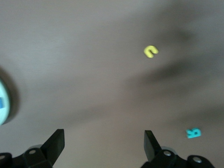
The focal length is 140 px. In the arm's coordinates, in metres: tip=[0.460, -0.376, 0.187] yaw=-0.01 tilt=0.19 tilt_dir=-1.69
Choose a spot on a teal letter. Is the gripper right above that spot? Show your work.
Teal letter: at (193, 133)
Going straight down, the gripper lands at: (110, 89)
Error right in the picture ≈ 0.230 m
Error up in the picture ≈ -0.130 m
Picture right, in the arm's axes = (cos(yaw), sin(yaw)) = (cos(-0.01), sin(-0.01)) = (1.000, -0.010)
Picture up, in the arm's axes = (-sin(yaw), cos(yaw)) = (0.010, 1.000)
Move = error right × picture right + error up × picture up = 0.230 × (1.000, -0.010) + (-0.130) × (0.010, 1.000) = (0.229, -0.132) m
New position = tip + move = (0.460, -0.376) + (0.229, -0.132) = (0.689, -0.508) m
Distance to move = √(0.229² + (-0.132)²) = 0.264 m
Lined up (within 0.02 m)? 0.264 ≥ 0.02, so no
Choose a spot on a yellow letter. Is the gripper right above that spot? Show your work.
Yellow letter: at (151, 51)
Going straight down, the gripper lands at: (110, 89)
Error right in the picture ≈ 0.097 m
Error up in the picture ≈ 0.093 m
Picture right, in the arm's axes = (cos(yaw), sin(yaw)) = (cos(-0.01), sin(-0.01)) = (1.000, -0.010)
Picture up, in the arm's axes = (-sin(yaw), cos(yaw)) = (0.010, 1.000)
Move = error right × picture right + error up × picture up = 0.097 × (1.000, -0.010) + 0.093 × (0.010, 1.000) = (0.098, 0.092) m
New position = tip + move = (0.460, -0.376) + (0.098, 0.092) = (0.558, -0.284) m
Distance to move = √(0.098² + 0.092²) = 0.134 m
Lined up (within 0.02 m)? 0.134 ≥ 0.02, so no
